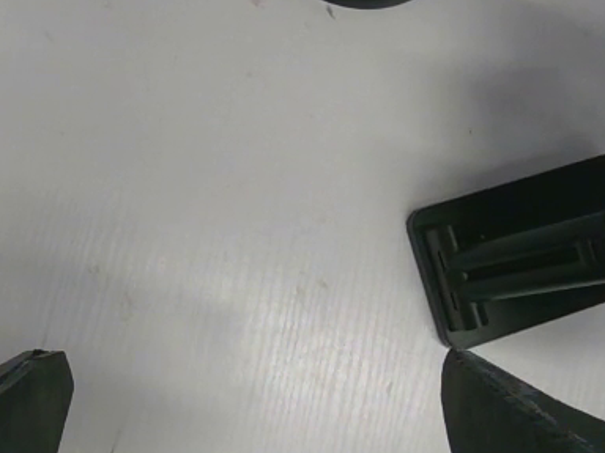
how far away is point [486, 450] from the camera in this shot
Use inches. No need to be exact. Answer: 5 in
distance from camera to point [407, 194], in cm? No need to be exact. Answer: 33 cm
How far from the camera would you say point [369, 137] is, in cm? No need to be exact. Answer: 33 cm
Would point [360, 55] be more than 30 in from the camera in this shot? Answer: no
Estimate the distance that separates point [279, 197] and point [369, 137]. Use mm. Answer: 52 mm
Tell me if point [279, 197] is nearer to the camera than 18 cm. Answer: no
